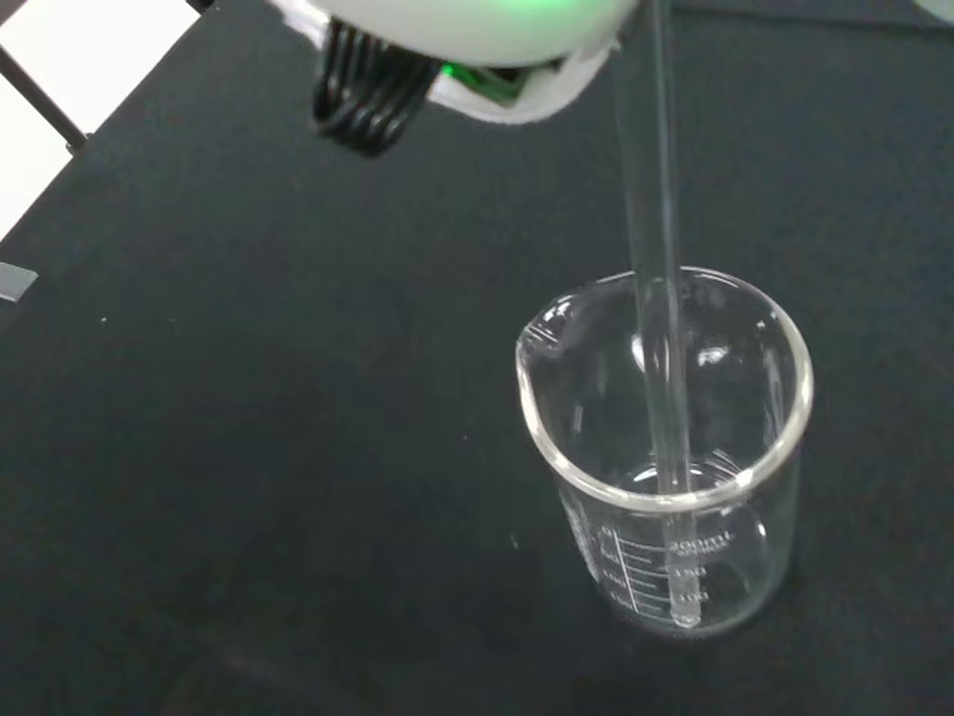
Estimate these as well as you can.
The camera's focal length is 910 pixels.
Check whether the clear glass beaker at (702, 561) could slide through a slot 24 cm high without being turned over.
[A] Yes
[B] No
[A]

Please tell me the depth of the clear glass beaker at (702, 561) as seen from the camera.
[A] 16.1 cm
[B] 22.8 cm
[B]

